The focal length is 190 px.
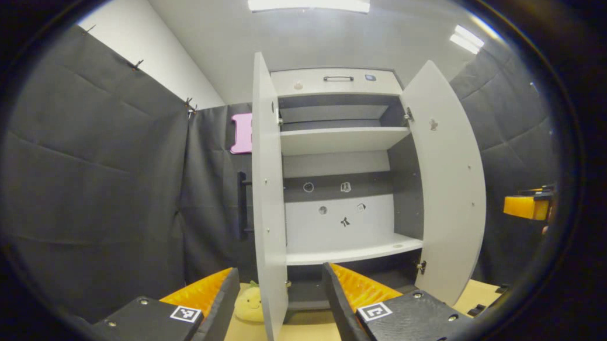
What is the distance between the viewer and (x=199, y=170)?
40.34 inches

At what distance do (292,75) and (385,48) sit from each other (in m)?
1.948

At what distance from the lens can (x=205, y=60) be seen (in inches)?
68.66

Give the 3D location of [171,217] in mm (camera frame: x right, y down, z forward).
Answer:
(-722, 298, 815)

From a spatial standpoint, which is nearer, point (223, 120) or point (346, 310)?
point (346, 310)

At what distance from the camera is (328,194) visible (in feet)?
2.514

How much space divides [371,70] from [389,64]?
6.417ft

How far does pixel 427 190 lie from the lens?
55.3 centimetres

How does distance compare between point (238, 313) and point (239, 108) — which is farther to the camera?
point (239, 108)

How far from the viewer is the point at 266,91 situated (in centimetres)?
41.2

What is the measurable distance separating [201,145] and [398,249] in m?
1.238

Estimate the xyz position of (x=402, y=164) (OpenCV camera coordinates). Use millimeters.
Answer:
(435, -32, 734)

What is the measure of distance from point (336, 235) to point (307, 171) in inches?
13.01

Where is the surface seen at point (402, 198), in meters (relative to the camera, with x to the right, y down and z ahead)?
(0.442, 0.133, 0.735)

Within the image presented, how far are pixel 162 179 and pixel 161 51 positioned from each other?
1.483 metres

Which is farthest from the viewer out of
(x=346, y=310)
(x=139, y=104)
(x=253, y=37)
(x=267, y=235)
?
(x=253, y=37)

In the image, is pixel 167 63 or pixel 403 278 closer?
pixel 403 278

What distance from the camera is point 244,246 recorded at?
966 mm

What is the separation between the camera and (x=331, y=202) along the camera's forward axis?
0.762 m

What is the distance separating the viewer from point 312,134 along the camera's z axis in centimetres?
58.0

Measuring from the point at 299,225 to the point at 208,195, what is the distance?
0.612 m

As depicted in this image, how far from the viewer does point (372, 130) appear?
0.581m

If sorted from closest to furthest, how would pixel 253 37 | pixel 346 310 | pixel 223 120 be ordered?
pixel 346 310 → pixel 223 120 → pixel 253 37
